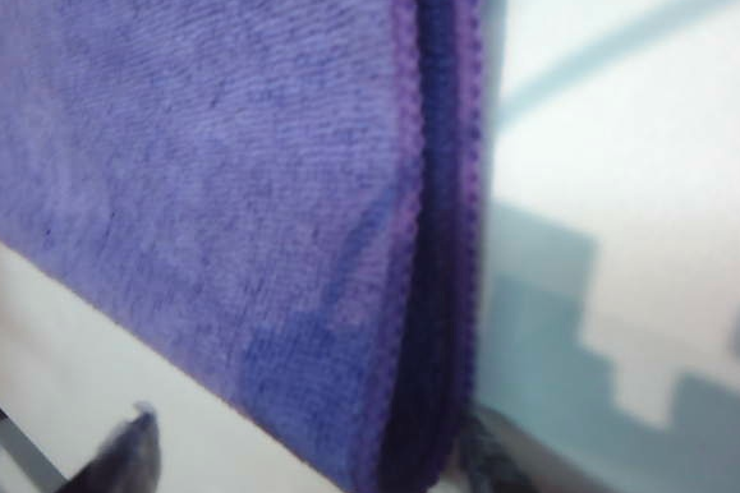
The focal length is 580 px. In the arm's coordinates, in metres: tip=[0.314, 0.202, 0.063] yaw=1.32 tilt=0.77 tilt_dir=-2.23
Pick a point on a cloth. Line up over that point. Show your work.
Cloth: at (217, 81)
Where the gripper would land: (380, 369)
Offset right in the picture ≈ -0.050 m
Offset up in the picture ≈ 0.049 m
Picture right, in the arm's axes = (cos(yaw), sin(yaw)) = (cos(1.32), sin(1.32)) = (0.248, 0.969)
Picture up, in the arm's axes = (-sin(yaw), cos(yaw)) = (-0.969, 0.248)
Move = offset right × picture right + offset up × picture up = -0.050 × (0.248, 0.969) + 0.049 × (-0.969, 0.248) = (-0.060, -0.036) m
New position = tip + move = (0.314, 0.202) + (-0.060, -0.036) = (0.254, 0.166) m
Length of the move = √((-0.060)² + (-0.036)²) = 0.070 m
Lined up to begin with (within 0.02 m)? 0.070 ≥ 0.02, so no
